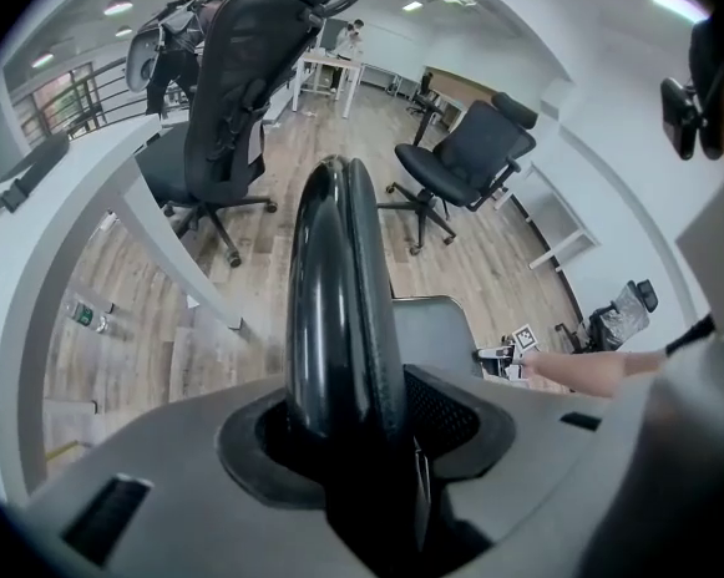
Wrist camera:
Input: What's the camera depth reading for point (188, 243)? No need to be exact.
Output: 77 cm
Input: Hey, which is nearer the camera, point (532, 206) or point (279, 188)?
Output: point (279, 188)
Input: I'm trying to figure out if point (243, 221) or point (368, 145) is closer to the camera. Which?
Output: point (243, 221)
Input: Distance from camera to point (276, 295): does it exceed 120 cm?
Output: no
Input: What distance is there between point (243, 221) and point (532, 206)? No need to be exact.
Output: 368 cm
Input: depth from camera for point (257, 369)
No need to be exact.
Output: 66 cm
